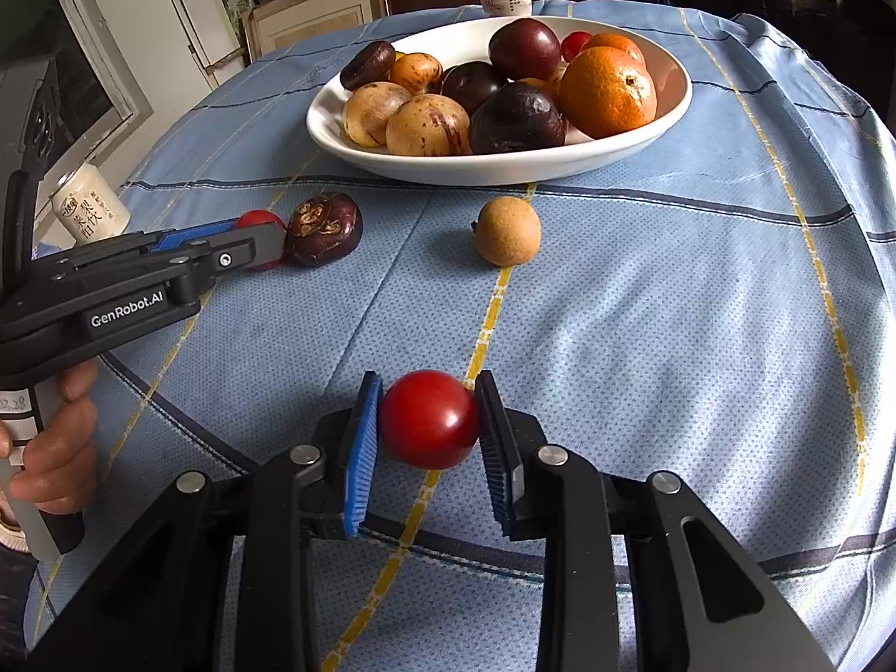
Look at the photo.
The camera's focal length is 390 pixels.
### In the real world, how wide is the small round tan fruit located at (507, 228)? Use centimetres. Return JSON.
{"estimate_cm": 2.7}

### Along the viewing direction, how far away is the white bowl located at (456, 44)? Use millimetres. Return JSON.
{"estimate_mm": 301}

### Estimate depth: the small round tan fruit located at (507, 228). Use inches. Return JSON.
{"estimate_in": 5.6}

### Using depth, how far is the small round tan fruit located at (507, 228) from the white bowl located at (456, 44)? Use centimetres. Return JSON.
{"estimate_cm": 25.3}

